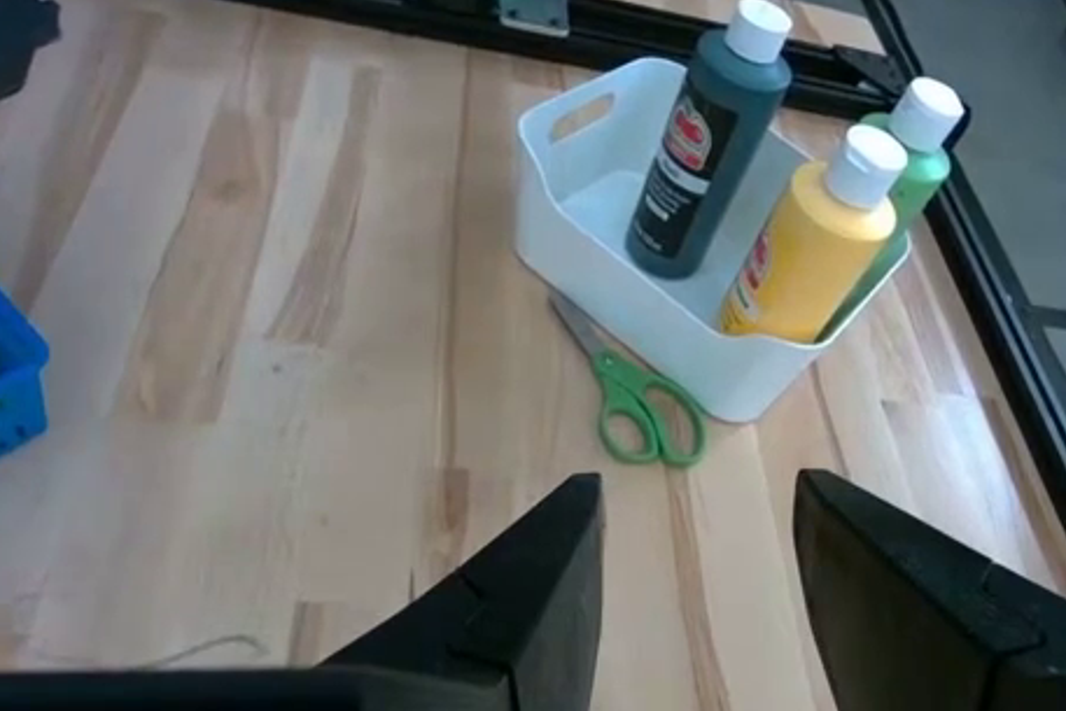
From the camera's viewpoint, on which side of the dark grey bottle at (735,82) is the green bottle at (922,120) located: right or left? -> right
Sweeping your eyes right to left across the picture, which one do you see second, the green bottle at (922,120) or the dark grey bottle at (735,82)? -> the dark grey bottle
Trimming the image upward from its lower edge, which of the dark grey bottle at (735,82) or the yellow bottle at (829,227) is the first to be trimmed off? -> the yellow bottle
Compared with the spot now at the image centre, does the yellow bottle at (829,227) slip out of the picture later or earlier when the camera turns left? -> earlier
